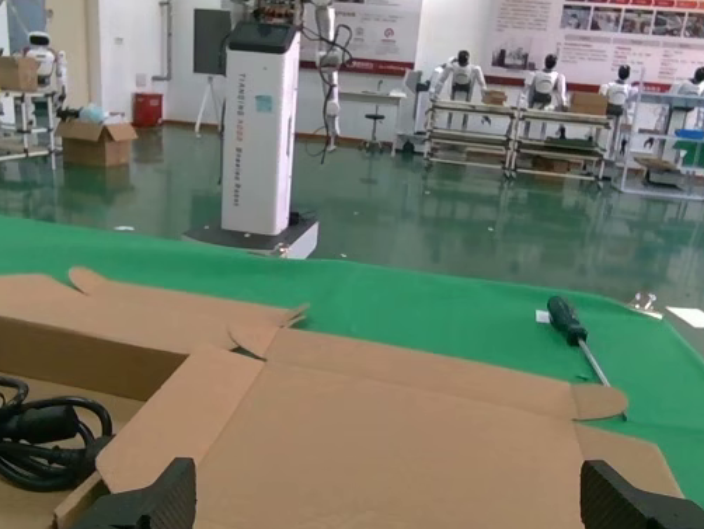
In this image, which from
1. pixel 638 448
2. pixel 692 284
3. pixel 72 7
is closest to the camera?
pixel 638 448

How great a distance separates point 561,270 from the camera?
3387 millimetres

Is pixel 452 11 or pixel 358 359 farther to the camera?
pixel 452 11

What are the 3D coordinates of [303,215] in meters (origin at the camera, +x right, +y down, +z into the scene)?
(-0.263, -0.268, 2.986)

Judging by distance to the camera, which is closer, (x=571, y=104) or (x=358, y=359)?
(x=358, y=359)

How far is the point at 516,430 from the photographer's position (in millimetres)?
426

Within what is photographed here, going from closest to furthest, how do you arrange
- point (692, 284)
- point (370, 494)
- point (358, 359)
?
point (370, 494), point (358, 359), point (692, 284)

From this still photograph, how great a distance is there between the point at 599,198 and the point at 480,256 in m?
2.43

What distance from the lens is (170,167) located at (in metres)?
5.17

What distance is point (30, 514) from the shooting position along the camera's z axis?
1.124 ft

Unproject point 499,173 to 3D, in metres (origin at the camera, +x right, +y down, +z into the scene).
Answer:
(1.616, -0.997, 5.990)

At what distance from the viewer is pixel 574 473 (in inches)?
14.92

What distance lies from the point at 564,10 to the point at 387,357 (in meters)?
6.56

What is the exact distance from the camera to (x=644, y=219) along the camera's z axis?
469.6 cm

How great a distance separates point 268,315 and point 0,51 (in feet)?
19.32

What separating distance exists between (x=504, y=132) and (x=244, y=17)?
4.20m

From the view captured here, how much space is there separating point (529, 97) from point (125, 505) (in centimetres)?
638.9

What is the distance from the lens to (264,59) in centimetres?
234.9

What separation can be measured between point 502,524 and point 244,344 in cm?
27.3

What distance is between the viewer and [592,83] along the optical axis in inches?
239.74

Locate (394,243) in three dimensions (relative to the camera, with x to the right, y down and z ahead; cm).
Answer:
(28.0, -13.9, 361.7)

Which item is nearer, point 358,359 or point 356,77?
point 358,359

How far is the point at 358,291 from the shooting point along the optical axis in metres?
0.74
